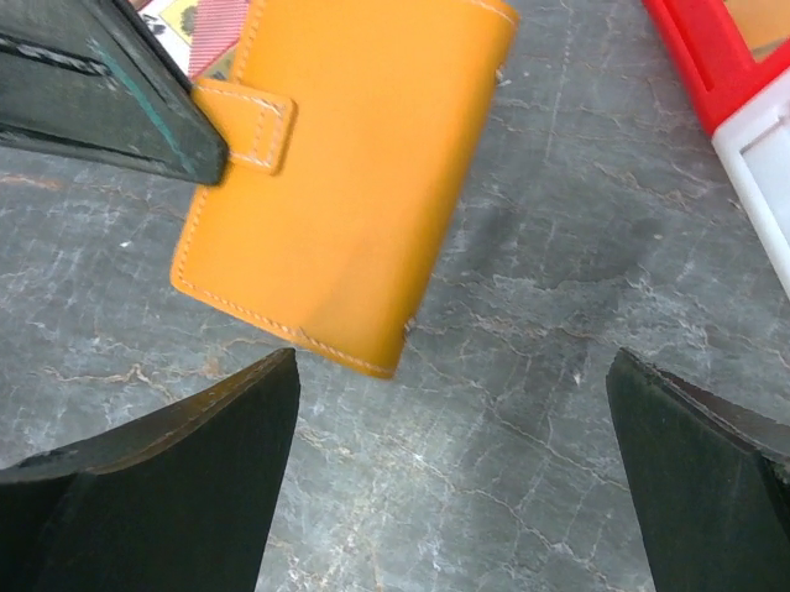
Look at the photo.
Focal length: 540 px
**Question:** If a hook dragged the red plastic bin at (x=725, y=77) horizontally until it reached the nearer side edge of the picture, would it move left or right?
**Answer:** Right.

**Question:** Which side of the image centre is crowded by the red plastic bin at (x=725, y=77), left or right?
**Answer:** Right.

